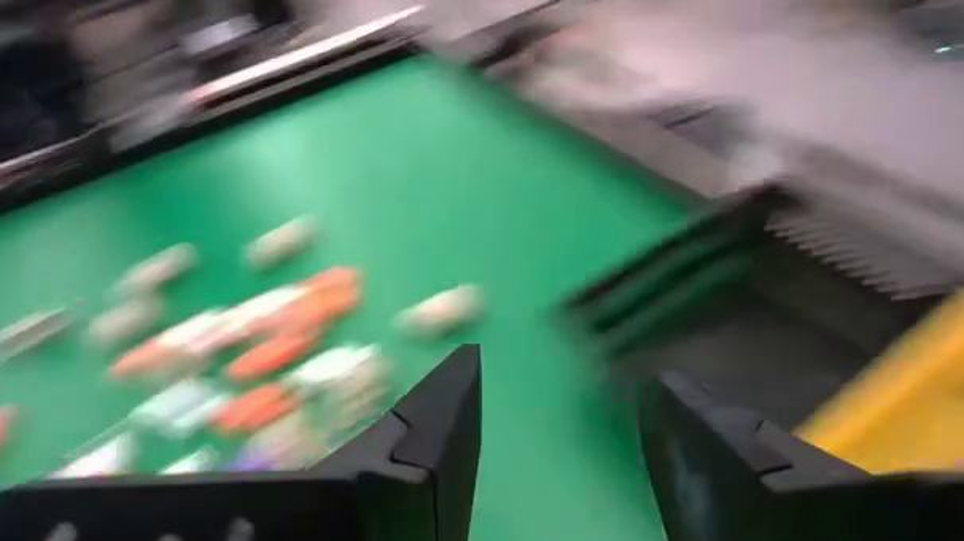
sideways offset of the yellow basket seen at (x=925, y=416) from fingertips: Right: 16 centimetres
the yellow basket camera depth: 21 centimetres
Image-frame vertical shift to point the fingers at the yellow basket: Down
